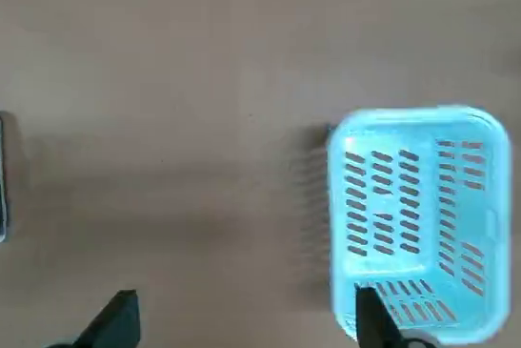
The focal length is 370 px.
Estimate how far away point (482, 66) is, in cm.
54.6
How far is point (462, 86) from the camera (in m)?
0.549
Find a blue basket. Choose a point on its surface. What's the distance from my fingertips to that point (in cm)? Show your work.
Where the fingertips would meet: at (250, 291), depth: about 15.6 cm
Blue basket: at (417, 217), depth: about 55.8 cm
Ahead = object depth - fingertip depth = 55.8 - 15.6 = 40.2 cm
Right of the fingertips: about 23.1 cm
Down from the fingertips: about 3.0 cm
Total distance = sqrt(ahead^2 + right^2 + down^2) = sqrt(40.2^2 + 23.1^2 + 3.0^2) = 46.5 cm
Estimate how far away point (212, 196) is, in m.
0.563
